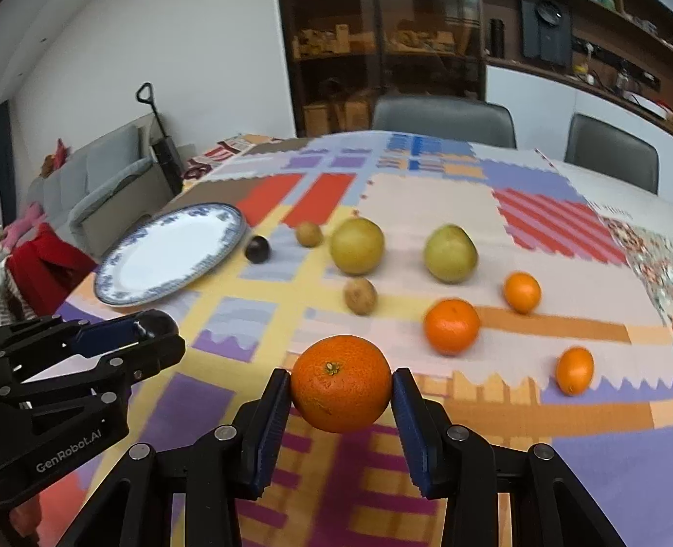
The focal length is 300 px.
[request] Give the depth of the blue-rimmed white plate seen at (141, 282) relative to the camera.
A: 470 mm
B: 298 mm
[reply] B
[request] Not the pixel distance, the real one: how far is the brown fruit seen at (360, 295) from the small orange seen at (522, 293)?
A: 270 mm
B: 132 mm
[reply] B
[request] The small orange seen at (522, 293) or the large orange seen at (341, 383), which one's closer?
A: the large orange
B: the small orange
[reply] A
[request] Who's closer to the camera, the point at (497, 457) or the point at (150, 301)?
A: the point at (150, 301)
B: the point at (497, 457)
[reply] B
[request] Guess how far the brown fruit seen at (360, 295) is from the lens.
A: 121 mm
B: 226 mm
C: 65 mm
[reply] B
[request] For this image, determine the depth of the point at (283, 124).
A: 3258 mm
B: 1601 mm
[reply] B
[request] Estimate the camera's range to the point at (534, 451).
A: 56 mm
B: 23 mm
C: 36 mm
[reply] A
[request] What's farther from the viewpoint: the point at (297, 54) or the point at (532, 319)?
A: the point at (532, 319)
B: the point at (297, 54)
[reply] B
